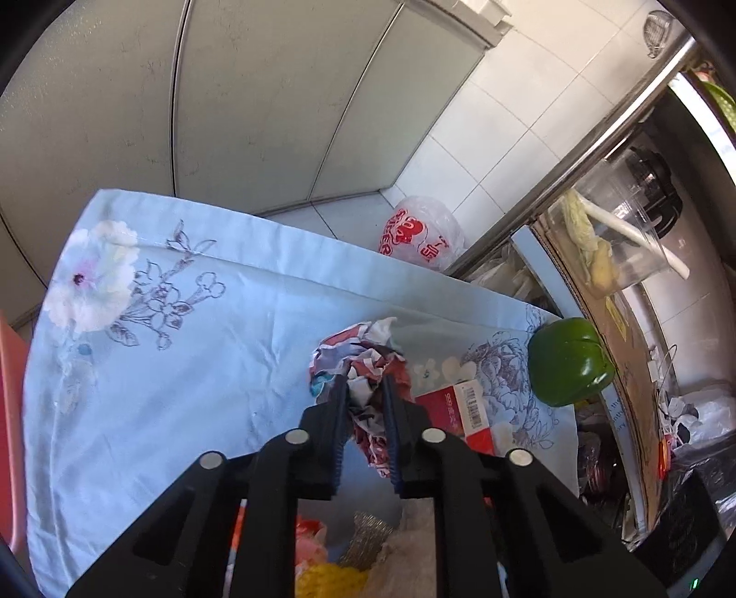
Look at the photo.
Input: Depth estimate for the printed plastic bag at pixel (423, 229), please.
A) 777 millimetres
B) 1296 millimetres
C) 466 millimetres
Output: A
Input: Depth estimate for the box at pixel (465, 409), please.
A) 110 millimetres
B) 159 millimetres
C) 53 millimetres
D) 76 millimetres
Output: B
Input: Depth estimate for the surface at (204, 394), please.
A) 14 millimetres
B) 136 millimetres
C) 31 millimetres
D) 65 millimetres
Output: B
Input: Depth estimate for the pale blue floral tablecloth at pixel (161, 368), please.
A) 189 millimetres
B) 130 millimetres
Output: B
